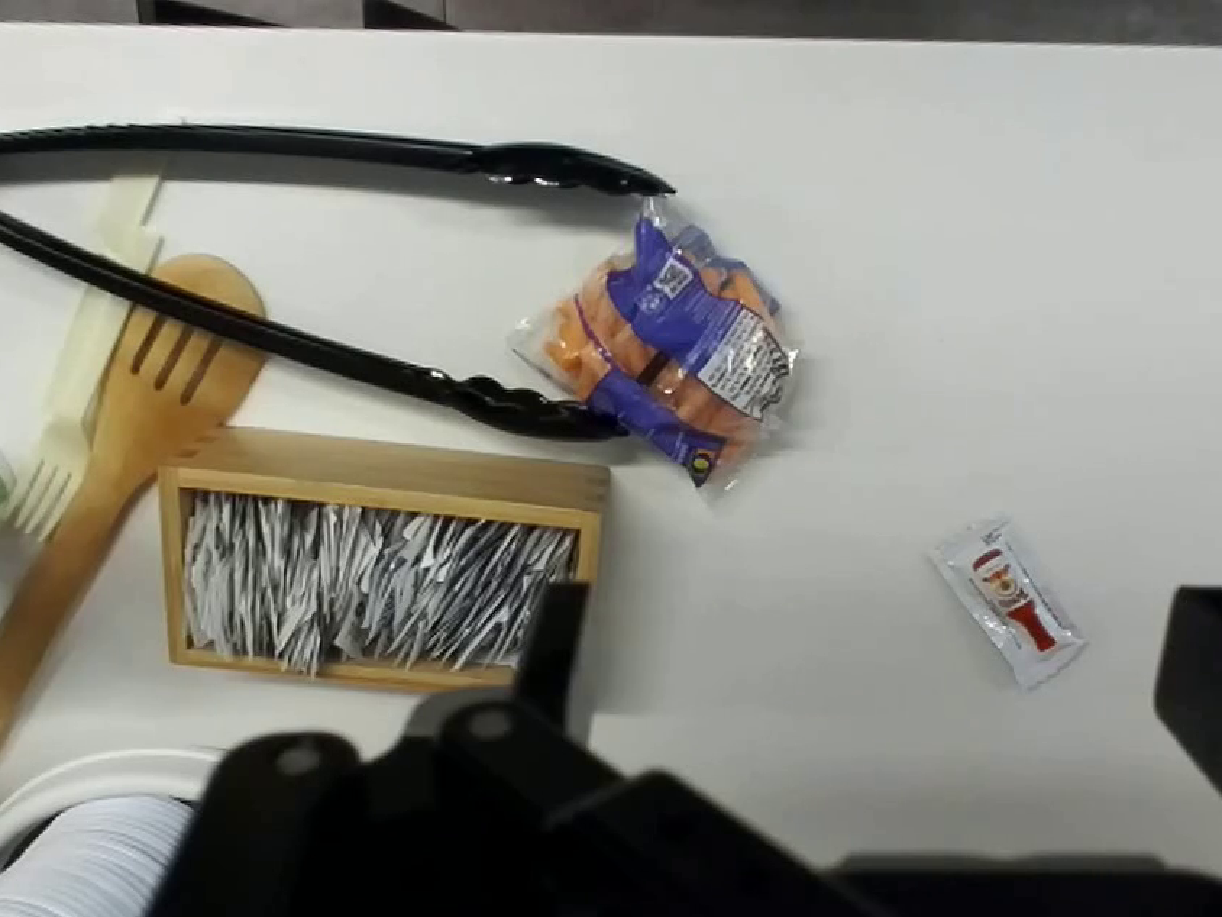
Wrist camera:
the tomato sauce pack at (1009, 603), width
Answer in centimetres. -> The tomato sauce pack at (1009, 603): about 3.5 cm.
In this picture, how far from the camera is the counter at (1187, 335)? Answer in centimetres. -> Maybe 46.2 cm.
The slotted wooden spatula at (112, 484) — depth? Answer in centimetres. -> Approximately 47.8 cm.
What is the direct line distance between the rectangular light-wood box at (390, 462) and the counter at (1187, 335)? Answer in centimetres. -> They're about 34.9 cm apart.
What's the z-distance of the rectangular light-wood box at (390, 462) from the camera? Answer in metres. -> It's about 0.452 m away.
